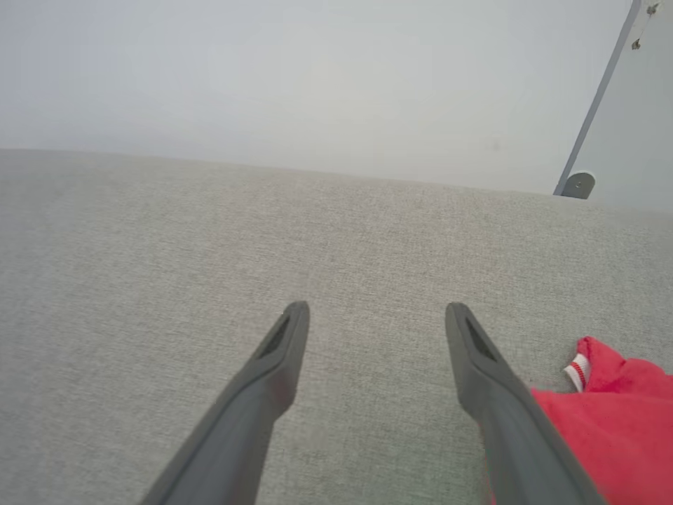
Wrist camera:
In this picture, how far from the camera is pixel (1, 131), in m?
0.738
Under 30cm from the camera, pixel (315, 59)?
No.
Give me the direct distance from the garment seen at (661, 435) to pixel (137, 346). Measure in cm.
26.9
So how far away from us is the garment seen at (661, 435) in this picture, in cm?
12.1
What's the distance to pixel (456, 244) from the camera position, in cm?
25.9
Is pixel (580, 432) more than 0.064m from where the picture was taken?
Yes.
